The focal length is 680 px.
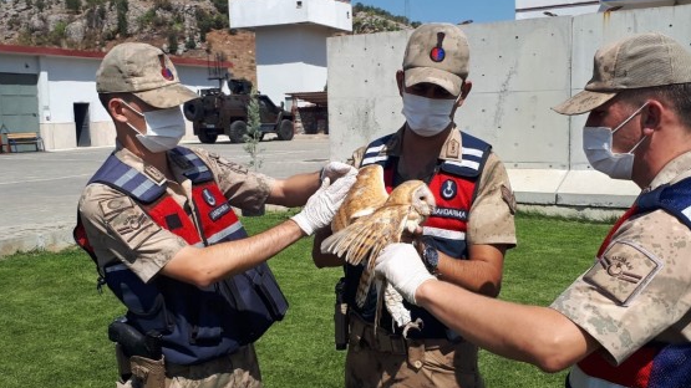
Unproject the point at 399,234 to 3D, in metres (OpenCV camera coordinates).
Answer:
(0.16, 0.12, 2.01)

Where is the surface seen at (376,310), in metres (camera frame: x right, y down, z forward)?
(0.11, 0.39, 2.31)

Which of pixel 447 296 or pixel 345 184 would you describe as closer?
pixel 447 296

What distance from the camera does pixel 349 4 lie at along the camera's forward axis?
5003 centimetres

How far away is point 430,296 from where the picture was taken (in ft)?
5.71

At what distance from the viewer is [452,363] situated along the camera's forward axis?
2403 millimetres

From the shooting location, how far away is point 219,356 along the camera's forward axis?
243cm

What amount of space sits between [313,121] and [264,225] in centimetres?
2912

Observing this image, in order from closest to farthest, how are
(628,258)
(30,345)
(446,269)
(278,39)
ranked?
(628,258) → (446,269) → (30,345) → (278,39)

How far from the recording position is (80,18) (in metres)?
70.5

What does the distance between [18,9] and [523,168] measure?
259 ft

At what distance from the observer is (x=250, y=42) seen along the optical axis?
2626 inches

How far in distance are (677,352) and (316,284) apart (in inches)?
206

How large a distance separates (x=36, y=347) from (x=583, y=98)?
4.71m

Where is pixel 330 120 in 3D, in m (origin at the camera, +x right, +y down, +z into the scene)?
(-0.26, -1.31, 12.06)

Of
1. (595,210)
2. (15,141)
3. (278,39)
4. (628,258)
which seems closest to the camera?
(628,258)

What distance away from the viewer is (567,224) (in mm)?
9222

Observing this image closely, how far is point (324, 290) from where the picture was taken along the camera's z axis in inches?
256

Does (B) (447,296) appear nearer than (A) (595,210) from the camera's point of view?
Yes

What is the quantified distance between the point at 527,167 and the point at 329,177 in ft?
27.9

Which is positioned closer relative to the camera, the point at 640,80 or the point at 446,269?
the point at 640,80

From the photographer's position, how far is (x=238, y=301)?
7.96 ft

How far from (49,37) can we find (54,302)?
70534mm
